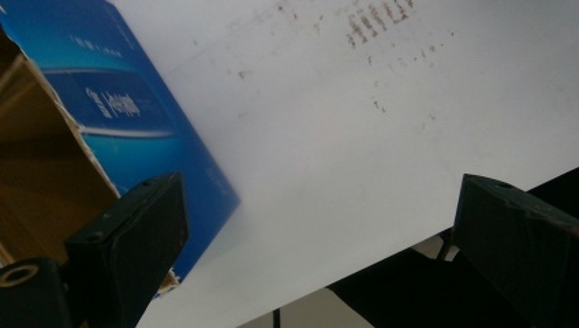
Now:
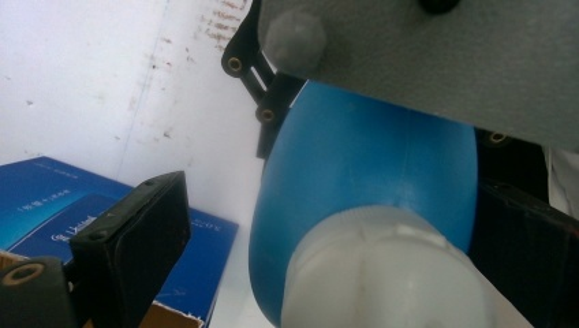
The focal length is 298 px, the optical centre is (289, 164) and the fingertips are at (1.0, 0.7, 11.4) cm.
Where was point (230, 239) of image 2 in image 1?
[229, 210]
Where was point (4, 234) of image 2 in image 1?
[44, 50]
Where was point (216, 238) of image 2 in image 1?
[219, 201]
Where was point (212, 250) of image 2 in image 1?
[214, 208]
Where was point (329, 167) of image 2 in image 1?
out of view
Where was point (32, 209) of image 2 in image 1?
[81, 47]
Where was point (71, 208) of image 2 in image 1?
[116, 75]
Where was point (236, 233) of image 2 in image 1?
[236, 208]
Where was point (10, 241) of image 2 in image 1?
[49, 63]
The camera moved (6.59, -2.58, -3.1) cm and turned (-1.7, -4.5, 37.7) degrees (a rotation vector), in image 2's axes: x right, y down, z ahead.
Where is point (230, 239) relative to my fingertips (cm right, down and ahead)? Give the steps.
Match in image 1: (229, 210)
Lens distortion: small
Without the rotation = (229, 210) rotated by (1.7, 4.5, -37.7) degrees = (289, 221)
Parallax in x = 289 - 230 = 59 px
Pixels from centre = 289 - 289 = 0 px
Depth = (focal length * move right - pixels from centre * move ahead) / parallax = (298 * 6.59 - 0 * (-3.1)) / 59 = (1963.82 - 0) / 59 = 1963.82 / 59 = 33.3 cm
Right of the camera ≈ -6.7 cm
Down from the camera ≈ 8.5 cm
From the fingertips = (right, down, depth) - fingertips = (-6.7, 8.5, 33.3) - (1.0, 0.7, 11.4) = (-7.7, 7.8, 21.9) cm
If I closed now, would that point be between the fingertips? no
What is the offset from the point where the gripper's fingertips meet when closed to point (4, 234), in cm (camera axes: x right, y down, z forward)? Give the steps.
Match in image 1: (44, 50)
Lens distortion: small
Without the rotation = (44, 50) rotated by (1.7, 4.5, -37.7) degrees = (60, 205)
Parallax in x = 60 - 4 = 56 px
Pixels from centre = 60 - 289 = -229 px
Depth = (focal length * move right - pixels from centre * move ahead) / parallax = (298 * 6.59 - (-229) * (-3.1)) / 56 = (1963.82 - 709.9) / 56 = 1253.92 / 56 = 22.4 cm
Right of the camera ≈ -21.7 cm
Down from the camera ≈ 5.3 cm
From the fingertips = (right, down, depth) - fingertips = (-21.7, 5.3, 22.4) - (1.0, 0.7, 11.4) = (-22.7, 4.6, 11.0) cm
If I closed now, would that point be between the fingertips? no
